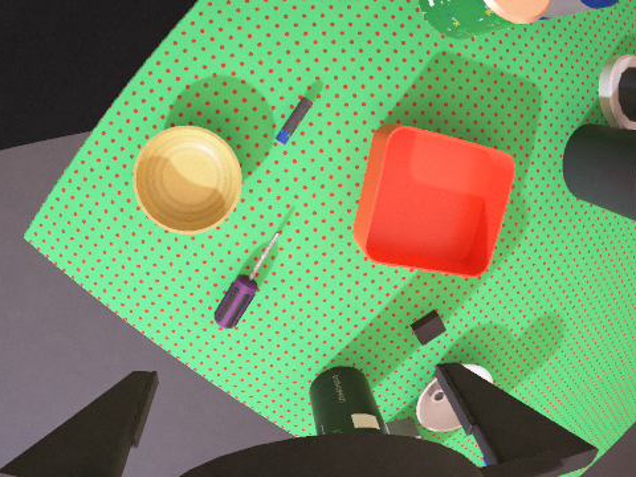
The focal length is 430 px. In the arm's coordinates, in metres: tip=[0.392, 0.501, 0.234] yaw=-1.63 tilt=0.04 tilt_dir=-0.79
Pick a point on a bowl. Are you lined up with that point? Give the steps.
Bowl: at (187, 179)
Where the gripper would land: (267, 192)
Offset right in the image ≈ -0.070 m
Offset up in the image ≈ 0.014 m
Image right, in the arm's axes = (cos(yaw), sin(yaw)) = (cos(-1.63), sin(-1.63)) = (-0.059, -0.998)
Image up, in the arm's axes = (-sin(yaw), cos(yaw)) = (0.998, -0.059)
Move = offset right × image right + offset up × image up = -0.070 × (-0.059, -0.998) + 0.014 × (0.998, -0.059) = (0.018, 0.069) m
Goal = tip + move = (0.392, 0.501) + (0.018, 0.069) = (0.410, 0.570) m
Length of the move = √(0.018² + 0.069²) = 0.071 m
Lined up (within 0.02 m)? 0.071 ≥ 0.02, so no
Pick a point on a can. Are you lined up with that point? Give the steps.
Can: at (345, 403)
Where the gripper would land: (267, 192)
Offset right in the image ≈ 0.069 m
Offset up in the image ≈ -0.184 m
Image right, in the arm's axes = (cos(yaw), sin(yaw)) = (cos(-1.63), sin(-1.63)) = (-0.059, -0.998)
Image up, in the arm's axes = (-sin(yaw), cos(yaw)) = (0.998, -0.059)
Move = offset right × image right + offset up × image up = 0.069 × (-0.059, -0.998) + (-0.184) × (0.998, -0.059) = (-0.188, -0.058) m
Goal = tip + move = (0.392, 0.501) + (-0.188, -0.058) = (0.204, 0.443) m
Length of the move = √((-0.188)² + (-0.058)²) = 0.197 m
Lined up (within 0.02 m)? 0.197 ≥ 0.02, so no
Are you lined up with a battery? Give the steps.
Battery: at (293, 121)
Where the gripper would land: (267, 192)
Offset right in the image ≈ 0.022 m
Offset up in the image ≈ 0.063 m
Image right, in the arm's axes = (cos(yaw), sin(yaw)) = (cos(-1.63), sin(-1.63)) = (-0.059, -0.998)
Image up, in the arm's axes = (-sin(yaw), cos(yaw)) = (0.998, -0.059)
Move = offset right × image right + offset up × image up = 0.022 × (-0.059, -0.998) + 0.063 × (0.998, -0.059) = (0.062, -0.026) m
Goal = tip + move = (0.392, 0.501) + (0.062, -0.026) = (0.454, 0.475) m
Length of the move = √(0.062² + (-0.026)²) = 0.067 m
Lined up (within 0.02 m)? 0.067 ≥ 0.02, so no
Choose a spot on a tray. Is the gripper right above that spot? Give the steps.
Tray: at (432, 202)
Where the gripper would land: (267, 192)
Offset right in the image ≈ 0.157 m
Offset up in the image ≈ -0.009 m
Image right, in the arm's axes = (cos(yaw), sin(yaw)) = (cos(-1.63), sin(-1.63)) = (-0.059, -0.998)
Image up, in the arm's axes = (-sin(yaw), cos(yaw)) = (0.998, -0.059)
Move = offset right × image right + offset up × image up = 0.157 × (-0.059, -0.998) + (-0.009) × (0.998, -0.059) = (-0.018, -0.156) m
Goal = tip + move = (0.392, 0.501) + (-0.018, -0.156) = (0.374, 0.345) m
Length of the move = √((-0.018)² + (-0.156)²) = 0.157 m
Lined up (within 0.02 m)? 0.157 ≥ 0.02, so no
